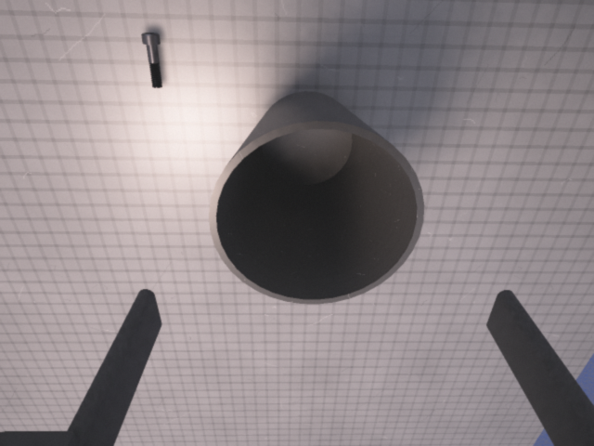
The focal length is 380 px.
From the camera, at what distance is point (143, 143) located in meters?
0.244

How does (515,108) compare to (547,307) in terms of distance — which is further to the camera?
(547,307)

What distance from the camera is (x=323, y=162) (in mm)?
250

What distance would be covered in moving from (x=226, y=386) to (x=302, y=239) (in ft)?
0.771

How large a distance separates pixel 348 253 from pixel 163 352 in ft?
0.768

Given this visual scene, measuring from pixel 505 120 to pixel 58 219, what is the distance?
30.8cm

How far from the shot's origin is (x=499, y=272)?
308 millimetres

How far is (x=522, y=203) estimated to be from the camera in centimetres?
27.4

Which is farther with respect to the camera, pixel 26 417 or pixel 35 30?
pixel 26 417

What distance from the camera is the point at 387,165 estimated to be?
0.597ft

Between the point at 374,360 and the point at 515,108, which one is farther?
the point at 374,360

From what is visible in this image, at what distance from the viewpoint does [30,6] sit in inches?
7.99

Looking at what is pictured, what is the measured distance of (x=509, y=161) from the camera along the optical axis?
0.256m

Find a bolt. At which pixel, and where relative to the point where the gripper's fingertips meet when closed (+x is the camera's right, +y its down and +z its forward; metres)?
(153, 57), offset (-0.087, -0.117, 0.094)

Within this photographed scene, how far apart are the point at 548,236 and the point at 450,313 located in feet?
0.322

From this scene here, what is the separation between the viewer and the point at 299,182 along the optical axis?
25.7 centimetres

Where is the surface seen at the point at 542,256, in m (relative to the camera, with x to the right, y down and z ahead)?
(0.192, 0.026, 0.301)

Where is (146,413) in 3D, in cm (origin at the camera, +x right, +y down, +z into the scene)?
(-15.7, 19.9, 40.2)

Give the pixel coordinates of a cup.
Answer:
(315, 204)
